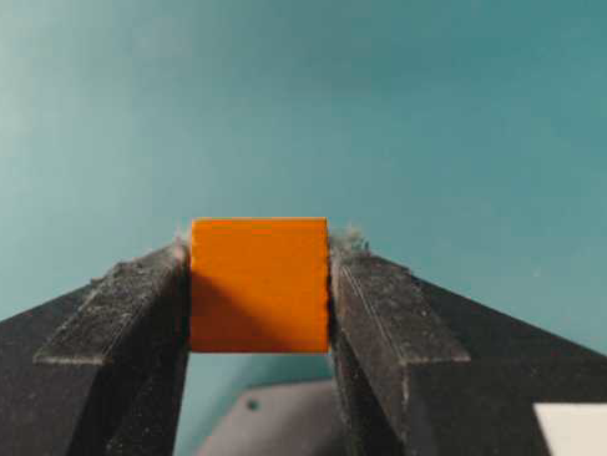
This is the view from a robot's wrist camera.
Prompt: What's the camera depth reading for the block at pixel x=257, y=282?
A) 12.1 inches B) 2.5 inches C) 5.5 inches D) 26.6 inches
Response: C

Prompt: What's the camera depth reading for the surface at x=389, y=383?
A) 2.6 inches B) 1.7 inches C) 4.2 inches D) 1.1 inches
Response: C

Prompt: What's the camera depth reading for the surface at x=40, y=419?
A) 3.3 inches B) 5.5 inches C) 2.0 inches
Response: A

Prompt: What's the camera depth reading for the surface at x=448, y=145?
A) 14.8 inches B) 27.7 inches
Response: A

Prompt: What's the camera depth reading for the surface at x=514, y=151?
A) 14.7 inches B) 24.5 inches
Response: A

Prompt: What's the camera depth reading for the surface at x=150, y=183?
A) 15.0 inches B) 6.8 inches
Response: A

